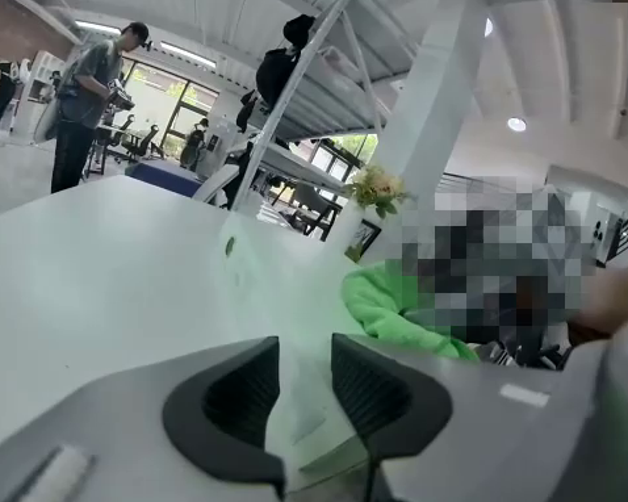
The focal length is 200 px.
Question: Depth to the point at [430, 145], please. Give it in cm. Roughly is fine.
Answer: about 66 cm

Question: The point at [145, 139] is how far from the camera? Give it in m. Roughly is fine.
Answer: about 3.23 m

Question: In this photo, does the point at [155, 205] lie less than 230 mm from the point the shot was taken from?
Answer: no

